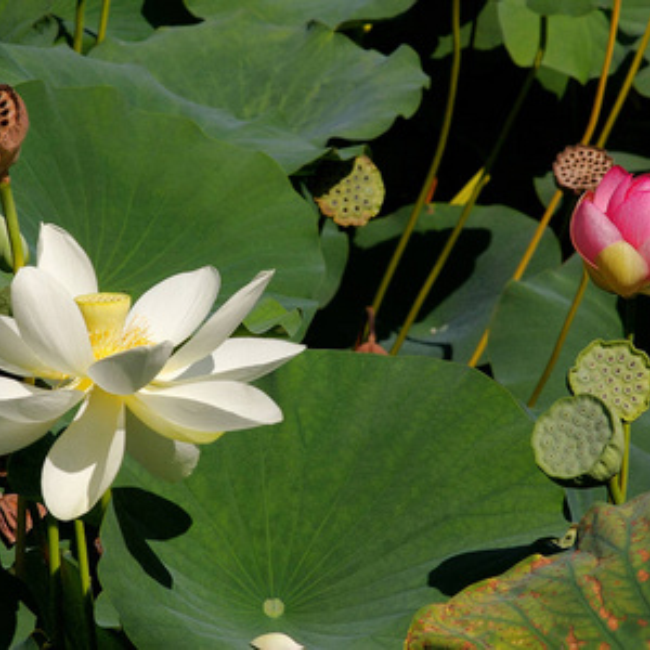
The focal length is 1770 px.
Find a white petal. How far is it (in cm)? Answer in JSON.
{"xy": [211, 406], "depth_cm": 118.0}
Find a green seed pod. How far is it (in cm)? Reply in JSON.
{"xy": [579, 440], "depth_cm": 133.5}
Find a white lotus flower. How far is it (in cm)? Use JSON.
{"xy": [107, 369], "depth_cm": 116.0}
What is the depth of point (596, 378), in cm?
142.3
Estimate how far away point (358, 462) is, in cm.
150.8
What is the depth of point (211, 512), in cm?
146.9
